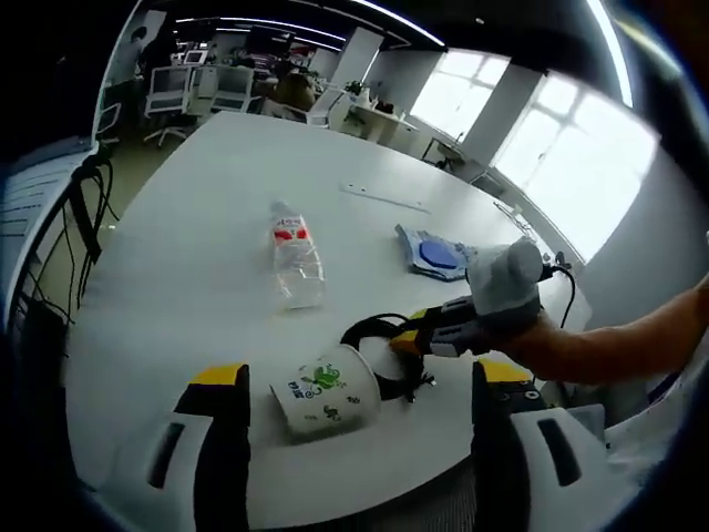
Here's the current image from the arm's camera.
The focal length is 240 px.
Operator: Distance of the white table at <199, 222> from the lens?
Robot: 29.7cm or so.
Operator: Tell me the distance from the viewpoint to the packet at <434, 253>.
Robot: I'd estimate 48.2cm.
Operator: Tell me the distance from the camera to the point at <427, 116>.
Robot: About 364.5cm from the camera.
